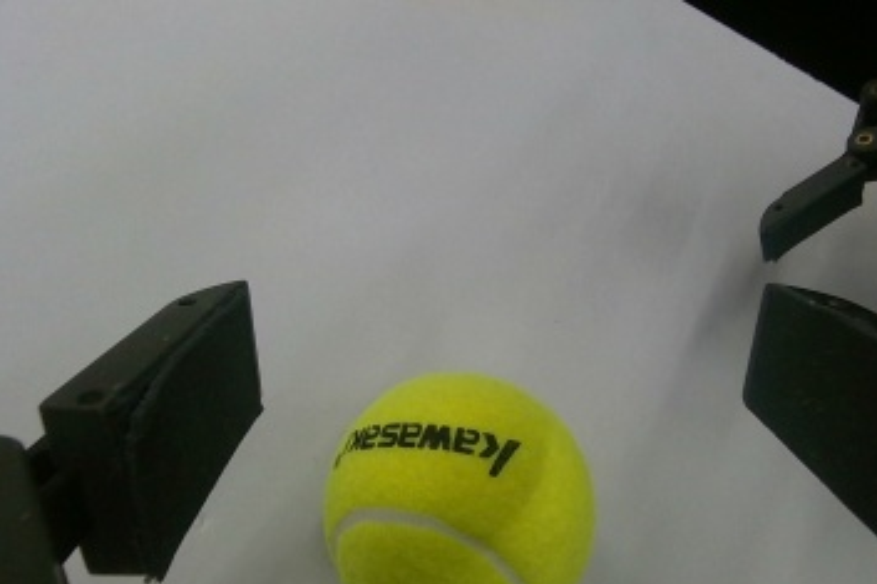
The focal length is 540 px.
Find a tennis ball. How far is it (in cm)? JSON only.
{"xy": [460, 500], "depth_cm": 10.6}
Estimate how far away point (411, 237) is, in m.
0.212
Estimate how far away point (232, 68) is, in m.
0.230
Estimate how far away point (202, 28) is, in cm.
23.6
